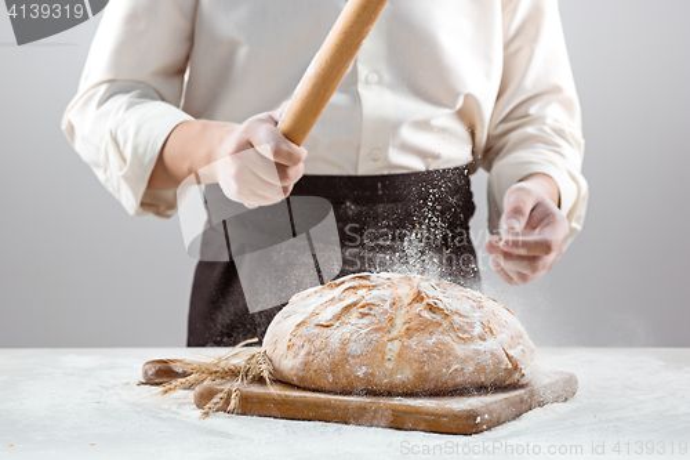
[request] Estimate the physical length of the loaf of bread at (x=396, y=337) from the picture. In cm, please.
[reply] 26.2cm.
